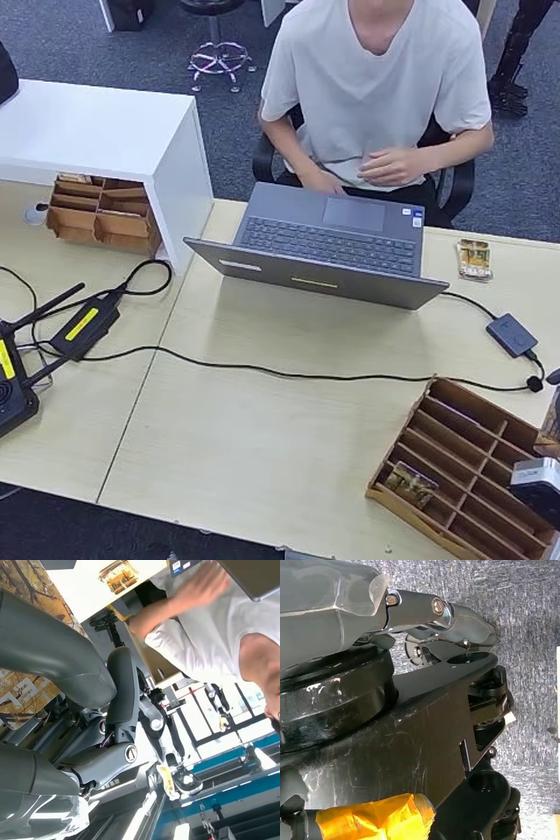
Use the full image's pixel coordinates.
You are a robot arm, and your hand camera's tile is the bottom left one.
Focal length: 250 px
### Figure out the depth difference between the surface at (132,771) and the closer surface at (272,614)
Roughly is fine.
Approx. 6.7 meters

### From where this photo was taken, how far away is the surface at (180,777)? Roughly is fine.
Approx. 2.1 meters

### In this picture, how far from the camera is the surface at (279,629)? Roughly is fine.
Approx. 0.8 meters

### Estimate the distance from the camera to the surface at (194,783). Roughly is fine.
Approx. 2.0 meters

